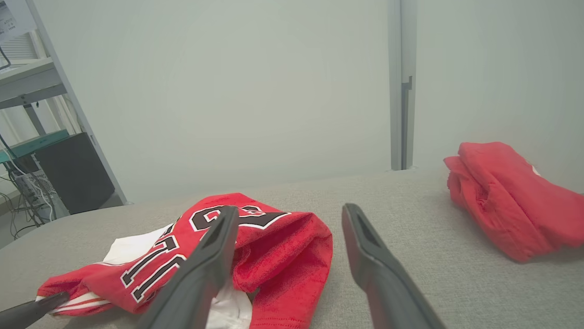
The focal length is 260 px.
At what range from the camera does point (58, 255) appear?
40.0 cm

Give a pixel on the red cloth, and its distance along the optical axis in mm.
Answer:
(516,206), 247 mm

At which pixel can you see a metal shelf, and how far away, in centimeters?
[5, 85], 86.5 centimeters

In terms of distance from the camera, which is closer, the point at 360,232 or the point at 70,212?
the point at 360,232

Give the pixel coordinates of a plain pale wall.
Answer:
(214, 85)

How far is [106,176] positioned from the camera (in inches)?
71.07

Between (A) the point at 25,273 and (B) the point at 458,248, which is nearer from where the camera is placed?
(B) the point at 458,248

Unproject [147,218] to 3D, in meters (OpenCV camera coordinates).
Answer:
(-0.274, 0.101, 0.475)

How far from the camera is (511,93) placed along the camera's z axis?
0.697 meters

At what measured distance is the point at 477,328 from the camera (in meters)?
0.193

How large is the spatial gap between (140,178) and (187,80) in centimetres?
39.7

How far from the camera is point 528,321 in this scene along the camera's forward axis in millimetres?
191

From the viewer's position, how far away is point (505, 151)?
1.039ft

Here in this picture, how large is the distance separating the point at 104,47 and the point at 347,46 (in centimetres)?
68.4

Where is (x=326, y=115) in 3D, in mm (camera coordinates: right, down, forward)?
(99, -139, 764)

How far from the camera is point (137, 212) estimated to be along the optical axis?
20.25 inches

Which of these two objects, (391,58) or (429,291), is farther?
(391,58)

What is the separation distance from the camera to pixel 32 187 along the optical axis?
4.171 ft

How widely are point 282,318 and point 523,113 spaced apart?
2.813 ft

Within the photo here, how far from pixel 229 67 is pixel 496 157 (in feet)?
2.151

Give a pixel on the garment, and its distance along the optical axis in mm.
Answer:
[277,253], 226 mm
